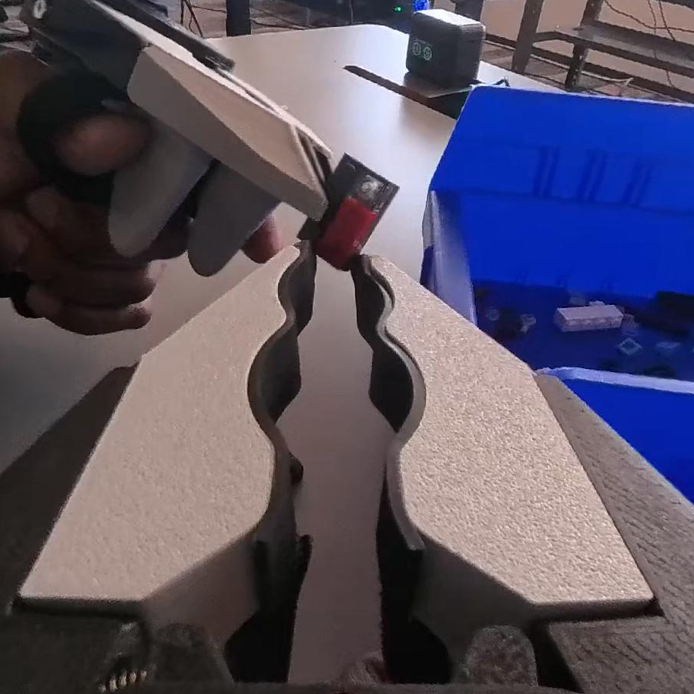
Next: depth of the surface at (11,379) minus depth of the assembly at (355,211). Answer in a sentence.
Measured from the camera, the surface at (11,379) sits behind the assembly at (355,211) by 11.5 cm.
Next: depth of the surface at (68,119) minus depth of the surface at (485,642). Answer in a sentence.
Measured from the camera, the surface at (68,119) sits behind the surface at (485,642) by 10.9 cm.
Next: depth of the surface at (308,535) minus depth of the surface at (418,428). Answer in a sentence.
Measured from the camera, the surface at (308,535) sits behind the surface at (418,428) by 12.4 cm.
